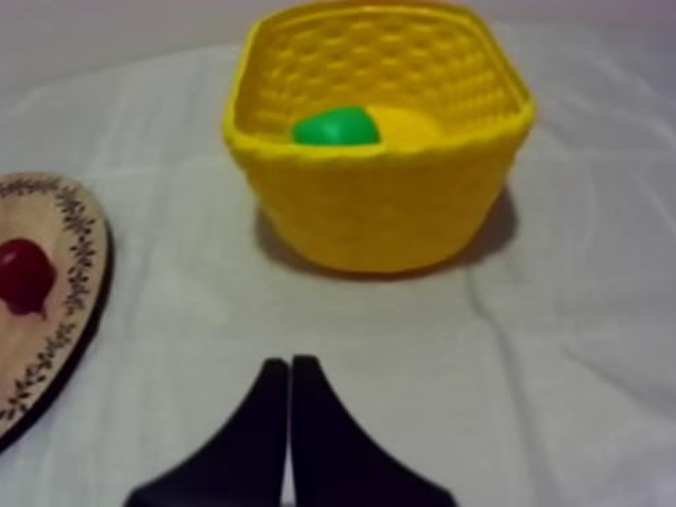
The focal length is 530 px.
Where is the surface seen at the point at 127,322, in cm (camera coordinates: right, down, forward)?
(-13.5, 4.5, 31.7)

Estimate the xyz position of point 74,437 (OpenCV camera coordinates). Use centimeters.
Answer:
(-15.1, 10.7, 26.2)

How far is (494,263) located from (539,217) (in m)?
0.059

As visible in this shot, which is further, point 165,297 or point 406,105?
point 406,105

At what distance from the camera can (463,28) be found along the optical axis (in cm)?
37.7

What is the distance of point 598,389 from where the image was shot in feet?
0.876

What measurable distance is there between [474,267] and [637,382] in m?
0.129

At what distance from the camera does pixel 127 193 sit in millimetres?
406

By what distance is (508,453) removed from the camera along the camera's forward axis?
0.248m

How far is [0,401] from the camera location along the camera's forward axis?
266 millimetres

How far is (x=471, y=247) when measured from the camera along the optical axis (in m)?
0.344

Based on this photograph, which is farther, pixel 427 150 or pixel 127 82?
pixel 127 82

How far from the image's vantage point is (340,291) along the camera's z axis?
326mm

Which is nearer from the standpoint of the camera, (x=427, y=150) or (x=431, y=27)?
(x=427, y=150)

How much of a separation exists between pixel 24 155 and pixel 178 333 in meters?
0.309

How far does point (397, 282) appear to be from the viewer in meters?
0.328

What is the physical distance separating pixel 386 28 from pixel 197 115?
0.195m

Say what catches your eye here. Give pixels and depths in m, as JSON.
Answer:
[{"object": "yellow basket", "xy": [381, 202], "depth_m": 0.273}, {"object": "green pear", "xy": [336, 127], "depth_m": 0.355}]
